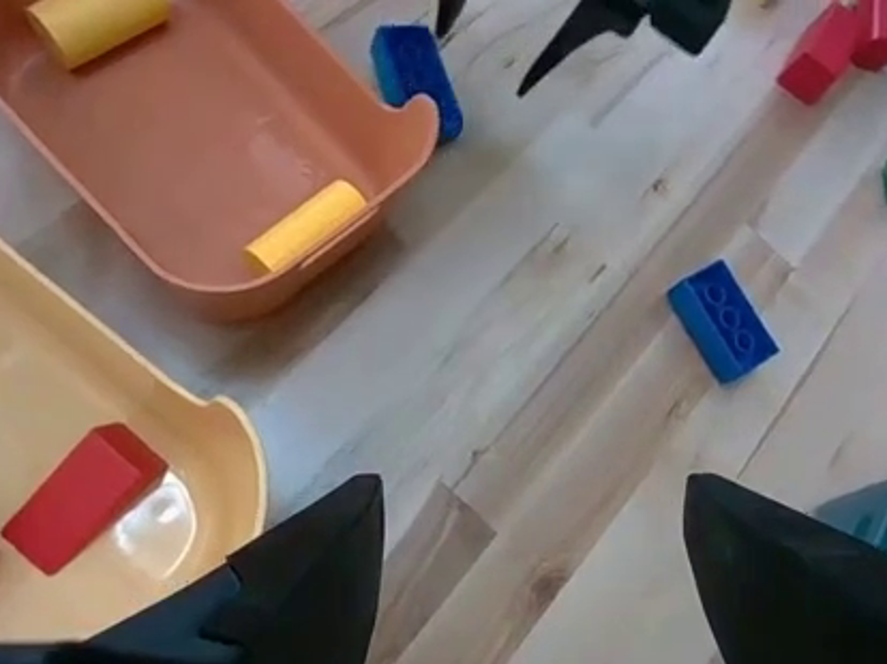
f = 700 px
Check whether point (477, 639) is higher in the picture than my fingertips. No.
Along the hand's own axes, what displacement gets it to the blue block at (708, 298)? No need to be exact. 13 centimetres right; 3 centimetres down; 29 centimetres forward.
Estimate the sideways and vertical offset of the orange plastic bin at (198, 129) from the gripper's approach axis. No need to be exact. 15 centimetres left; 6 centimetres up.
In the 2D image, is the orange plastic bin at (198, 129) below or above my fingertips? Above.
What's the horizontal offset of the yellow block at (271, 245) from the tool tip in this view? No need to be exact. 10 centimetres left.
